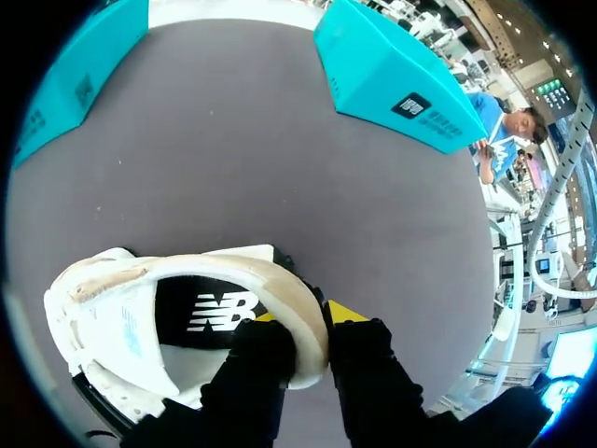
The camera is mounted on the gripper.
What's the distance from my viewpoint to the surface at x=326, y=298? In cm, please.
Close to 20 centimeters.
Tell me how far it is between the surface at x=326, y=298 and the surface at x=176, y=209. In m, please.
They're about 0.18 meters apart.
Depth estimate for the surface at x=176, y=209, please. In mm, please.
It's roughly 156 millimeters from the lens.
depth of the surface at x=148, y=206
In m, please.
About 0.14 meters from the camera.
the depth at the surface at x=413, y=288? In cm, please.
27 centimeters from the camera.
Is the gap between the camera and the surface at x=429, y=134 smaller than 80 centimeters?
Yes.
